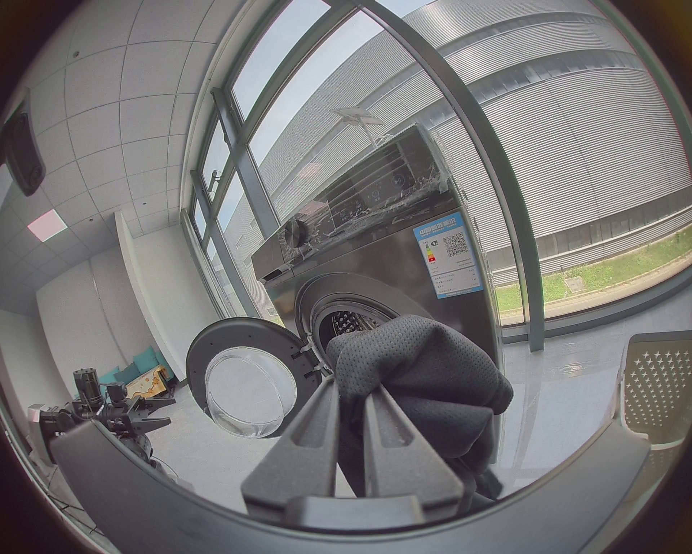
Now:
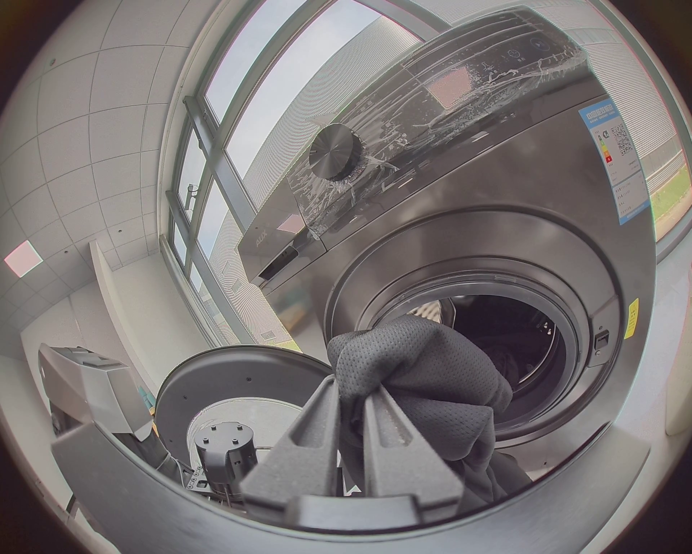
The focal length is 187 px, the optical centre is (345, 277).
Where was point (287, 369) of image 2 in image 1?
[271, 333]
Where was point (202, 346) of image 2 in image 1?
[211, 312]
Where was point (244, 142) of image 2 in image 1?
[264, 141]
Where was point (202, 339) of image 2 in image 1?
[211, 307]
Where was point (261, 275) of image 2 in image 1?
[263, 278]
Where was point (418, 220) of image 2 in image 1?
[329, 273]
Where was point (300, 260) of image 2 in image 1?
[282, 277]
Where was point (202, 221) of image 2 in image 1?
[222, 203]
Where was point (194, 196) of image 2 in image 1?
[217, 180]
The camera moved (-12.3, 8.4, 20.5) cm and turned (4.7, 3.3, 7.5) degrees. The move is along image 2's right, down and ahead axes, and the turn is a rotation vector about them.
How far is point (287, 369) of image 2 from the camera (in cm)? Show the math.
Same point in image 1: (271, 333)
Lens distortion: too large to triangulate
Depth ≈ 27.3 cm
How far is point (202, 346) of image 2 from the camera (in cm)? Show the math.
Same point in image 1: (211, 312)
Lens distortion: too large to triangulate
Depth ≈ 269.5 cm
